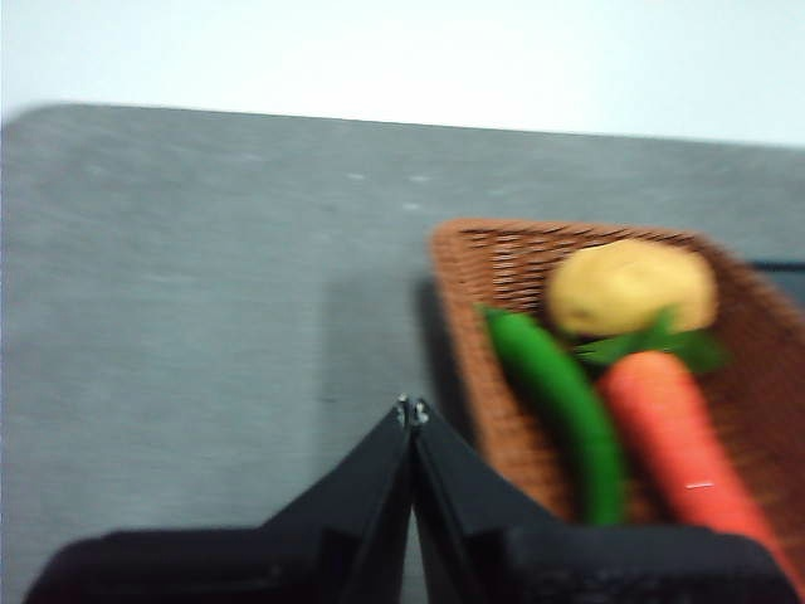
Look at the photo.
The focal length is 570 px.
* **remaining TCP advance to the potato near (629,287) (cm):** 19
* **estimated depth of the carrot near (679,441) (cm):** 25
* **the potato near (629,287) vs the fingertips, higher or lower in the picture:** higher
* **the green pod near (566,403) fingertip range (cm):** 15
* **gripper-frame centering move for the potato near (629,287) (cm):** right: 12, then down: 3
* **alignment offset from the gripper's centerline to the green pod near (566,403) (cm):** right: 7, then down: 7
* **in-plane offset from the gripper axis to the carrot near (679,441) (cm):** right: 12, then down: 7
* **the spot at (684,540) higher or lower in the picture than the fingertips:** lower
